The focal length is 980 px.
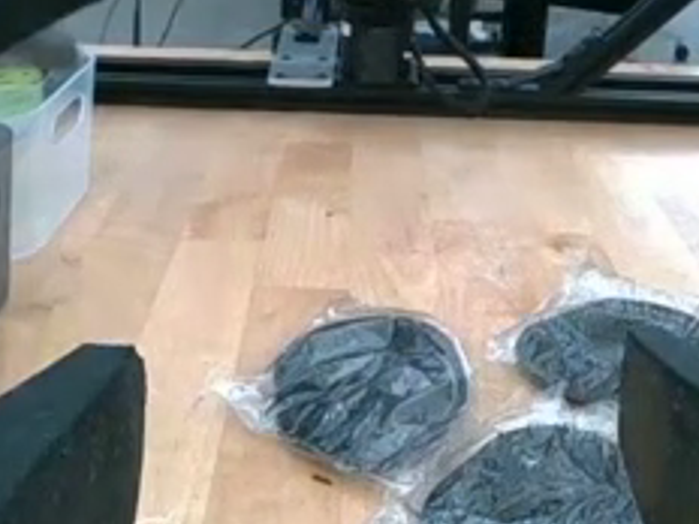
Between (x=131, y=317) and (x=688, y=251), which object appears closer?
(x=131, y=317)

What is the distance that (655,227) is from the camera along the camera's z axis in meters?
0.58

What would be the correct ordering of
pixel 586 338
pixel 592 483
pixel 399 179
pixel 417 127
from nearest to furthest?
pixel 592 483
pixel 586 338
pixel 399 179
pixel 417 127

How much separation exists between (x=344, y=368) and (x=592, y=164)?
331 mm

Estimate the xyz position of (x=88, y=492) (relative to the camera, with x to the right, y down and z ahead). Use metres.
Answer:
(-0.022, 0.020, 0.084)

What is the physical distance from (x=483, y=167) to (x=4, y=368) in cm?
35.2

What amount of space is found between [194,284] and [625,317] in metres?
0.21

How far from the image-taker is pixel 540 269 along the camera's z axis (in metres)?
0.53

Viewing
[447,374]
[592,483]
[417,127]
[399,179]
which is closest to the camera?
[592,483]

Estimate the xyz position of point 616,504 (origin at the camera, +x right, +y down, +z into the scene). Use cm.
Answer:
(9.1, 8.3, 34.8)

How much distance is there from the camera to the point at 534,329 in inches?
17.90

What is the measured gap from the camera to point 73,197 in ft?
1.88

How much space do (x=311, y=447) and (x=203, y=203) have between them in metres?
0.25

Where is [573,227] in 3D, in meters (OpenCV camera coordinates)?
(0.129, -0.021, 0.575)

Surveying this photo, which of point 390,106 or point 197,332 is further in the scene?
point 390,106

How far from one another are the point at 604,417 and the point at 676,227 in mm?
212

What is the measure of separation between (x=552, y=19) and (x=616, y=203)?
60.7 cm

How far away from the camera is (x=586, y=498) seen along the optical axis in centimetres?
35.0

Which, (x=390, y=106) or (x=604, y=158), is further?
(x=390, y=106)

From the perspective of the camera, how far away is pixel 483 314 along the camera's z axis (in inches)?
18.89

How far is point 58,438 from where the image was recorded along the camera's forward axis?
0.253 ft

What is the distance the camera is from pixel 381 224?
1.869 ft

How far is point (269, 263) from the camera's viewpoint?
0.52 meters
